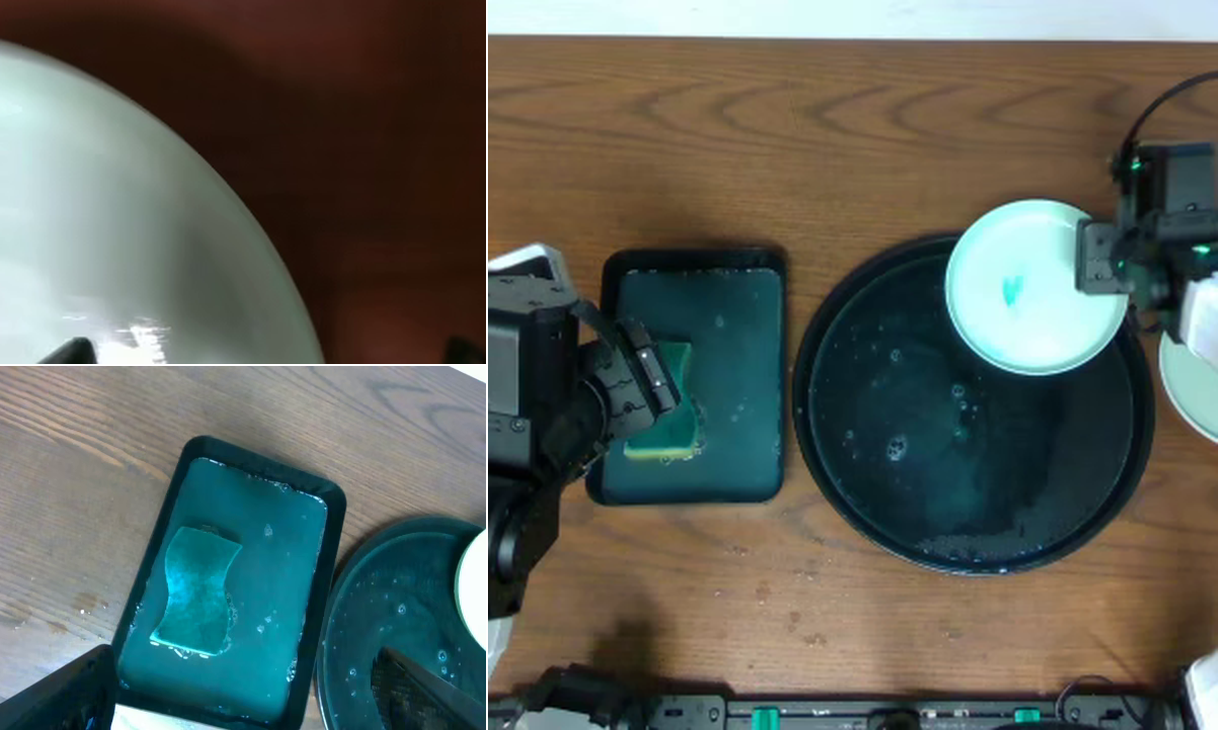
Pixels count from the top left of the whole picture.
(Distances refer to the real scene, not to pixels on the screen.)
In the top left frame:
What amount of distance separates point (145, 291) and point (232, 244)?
0.090 feet

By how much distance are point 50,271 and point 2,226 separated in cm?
1.8

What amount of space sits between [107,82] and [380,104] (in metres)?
0.083

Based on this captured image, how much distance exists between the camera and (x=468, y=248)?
0.164 metres

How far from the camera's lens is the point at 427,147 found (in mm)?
167

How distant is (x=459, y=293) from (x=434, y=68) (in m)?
0.070

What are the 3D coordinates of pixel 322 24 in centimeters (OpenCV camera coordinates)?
(2.5, -4.9, 17.1)

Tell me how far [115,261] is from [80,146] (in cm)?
3.4

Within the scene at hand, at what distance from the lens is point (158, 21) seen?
170mm

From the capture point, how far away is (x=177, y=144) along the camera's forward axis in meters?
0.162

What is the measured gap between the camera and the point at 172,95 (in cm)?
16.7

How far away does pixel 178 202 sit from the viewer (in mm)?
155

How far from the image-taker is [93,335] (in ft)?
0.492

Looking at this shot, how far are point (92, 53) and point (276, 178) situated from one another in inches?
2.66

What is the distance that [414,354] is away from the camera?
6.28 inches

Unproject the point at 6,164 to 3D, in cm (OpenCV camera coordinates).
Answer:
(-6.5, -0.5, 15.3)

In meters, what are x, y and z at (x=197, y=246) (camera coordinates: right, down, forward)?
(-0.013, 0.018, 0.153)

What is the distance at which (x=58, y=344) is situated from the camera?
150mm
